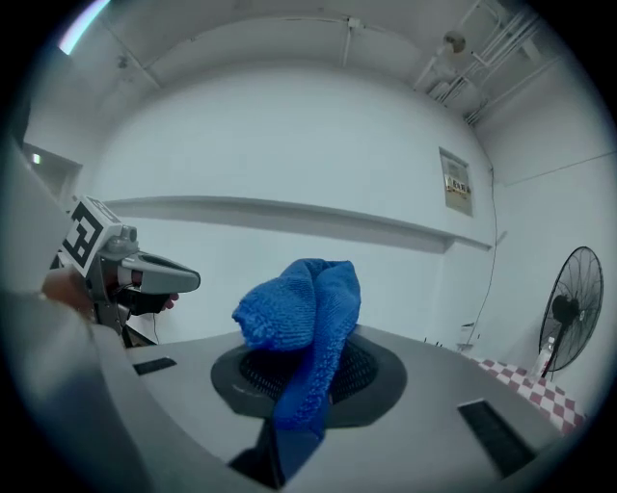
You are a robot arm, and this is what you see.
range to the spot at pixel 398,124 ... 31.2 inches
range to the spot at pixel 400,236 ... 37.8 inches
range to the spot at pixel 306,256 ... 36.4 inches
